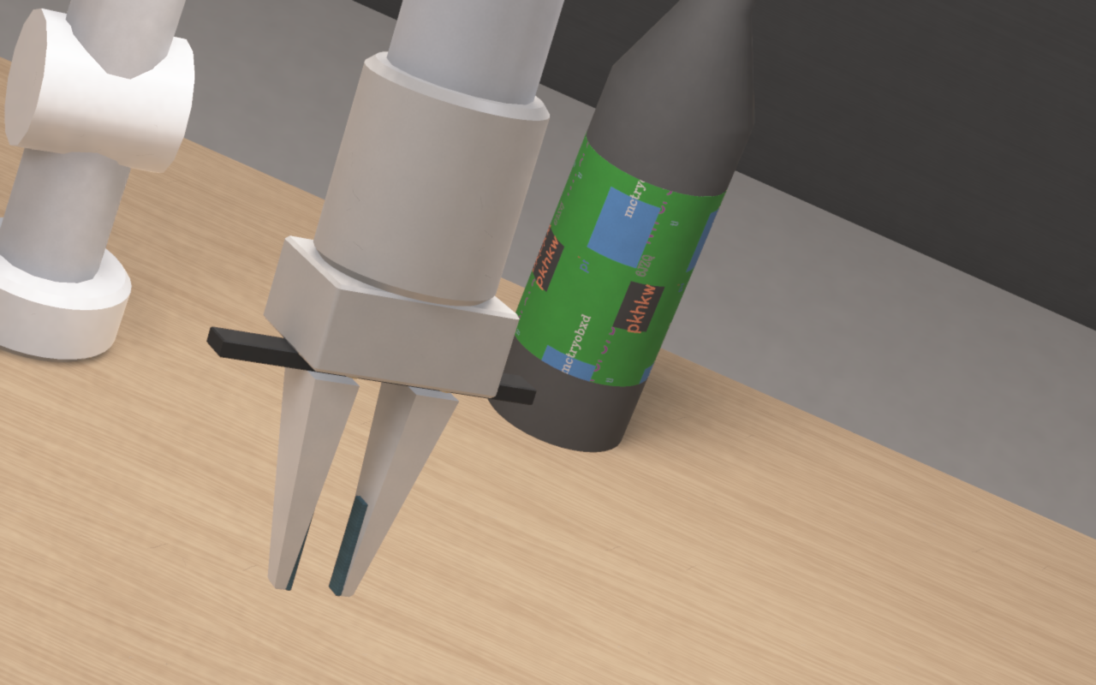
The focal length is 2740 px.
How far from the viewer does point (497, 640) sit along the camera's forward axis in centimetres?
120.1

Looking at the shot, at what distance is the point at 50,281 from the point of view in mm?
1274

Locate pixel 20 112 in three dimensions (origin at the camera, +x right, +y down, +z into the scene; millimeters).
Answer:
(-239, -104, 1243)

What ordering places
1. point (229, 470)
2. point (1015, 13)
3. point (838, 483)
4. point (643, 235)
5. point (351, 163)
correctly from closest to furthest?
1. point (351, 163)
2. point (229, 470)
3. point (643, 235)
4. point (838, 483)
5. point (1015, 13)

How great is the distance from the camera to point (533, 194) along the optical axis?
143.00 inches

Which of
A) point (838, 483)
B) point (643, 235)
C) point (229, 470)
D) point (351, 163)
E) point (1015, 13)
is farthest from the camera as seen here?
point (1015, 13)

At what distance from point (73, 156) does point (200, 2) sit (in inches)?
103.45

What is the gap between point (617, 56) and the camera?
3992mm

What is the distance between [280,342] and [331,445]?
0.126 feet

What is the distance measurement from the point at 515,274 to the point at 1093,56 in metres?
0.967

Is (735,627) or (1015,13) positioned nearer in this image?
(735,627)

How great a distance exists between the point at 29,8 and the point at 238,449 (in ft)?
7.948

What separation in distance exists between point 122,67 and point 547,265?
253 millimetres

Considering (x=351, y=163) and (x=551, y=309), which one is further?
(x=551, y=309)

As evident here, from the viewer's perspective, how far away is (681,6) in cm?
132.7

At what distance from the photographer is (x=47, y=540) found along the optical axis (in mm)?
1143

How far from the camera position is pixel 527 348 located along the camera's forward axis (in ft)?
4.539

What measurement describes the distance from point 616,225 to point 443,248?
47.8 centimetres

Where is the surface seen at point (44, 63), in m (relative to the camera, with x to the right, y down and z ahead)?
(-0.225, -0.124, 1.220)

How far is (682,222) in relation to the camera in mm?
1344

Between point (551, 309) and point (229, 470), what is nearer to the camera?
point (229, 470)

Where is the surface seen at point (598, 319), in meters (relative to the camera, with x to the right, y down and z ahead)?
(0.025, -0.011, 1.362)

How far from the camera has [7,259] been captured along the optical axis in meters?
1.277
